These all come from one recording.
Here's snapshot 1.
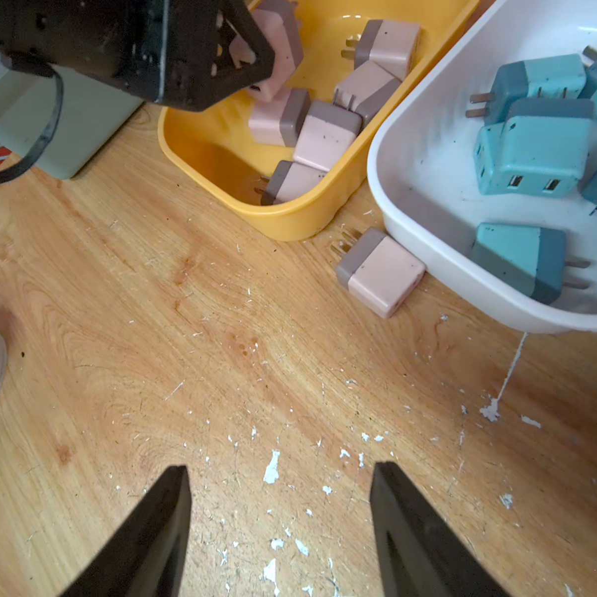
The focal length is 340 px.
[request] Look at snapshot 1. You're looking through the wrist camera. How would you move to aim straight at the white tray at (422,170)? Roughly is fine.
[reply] Right by 4 inches; up by 2 inches.
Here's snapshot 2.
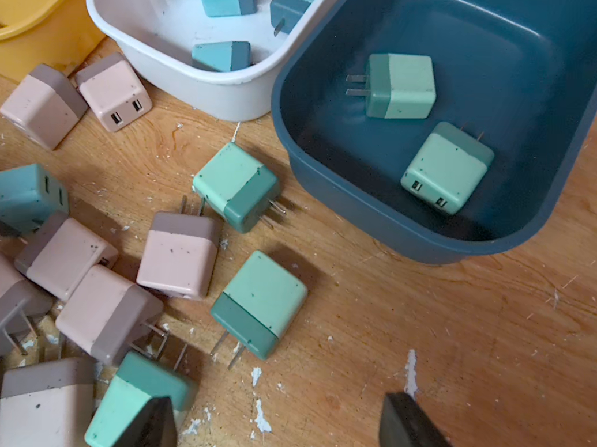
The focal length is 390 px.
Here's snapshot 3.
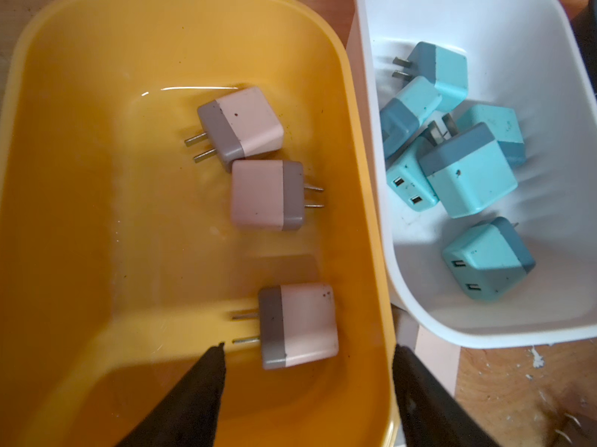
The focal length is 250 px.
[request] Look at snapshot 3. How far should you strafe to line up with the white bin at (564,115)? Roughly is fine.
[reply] Right by 7 inches.
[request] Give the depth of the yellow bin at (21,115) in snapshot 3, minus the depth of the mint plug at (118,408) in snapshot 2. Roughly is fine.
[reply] -4 inches.
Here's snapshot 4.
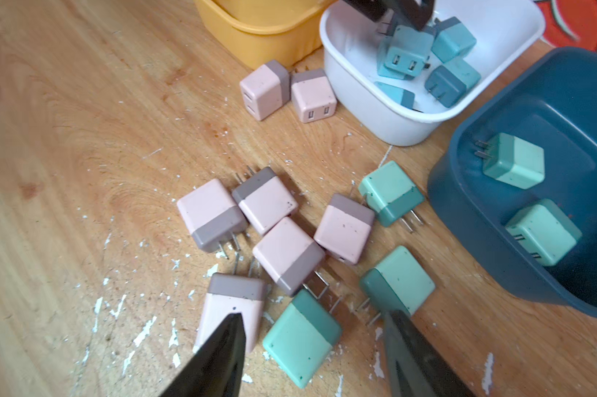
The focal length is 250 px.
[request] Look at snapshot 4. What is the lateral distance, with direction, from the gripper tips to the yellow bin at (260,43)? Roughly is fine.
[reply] Left by 2 inches.
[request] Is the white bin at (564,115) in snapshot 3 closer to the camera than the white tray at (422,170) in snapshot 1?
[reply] Yes.
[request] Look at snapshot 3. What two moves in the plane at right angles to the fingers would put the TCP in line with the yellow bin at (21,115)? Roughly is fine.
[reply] Left by 5 inches; up by 3 inches.
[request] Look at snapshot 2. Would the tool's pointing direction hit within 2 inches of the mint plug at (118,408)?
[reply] No.
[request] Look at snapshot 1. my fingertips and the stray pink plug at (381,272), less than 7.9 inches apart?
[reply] Yes.
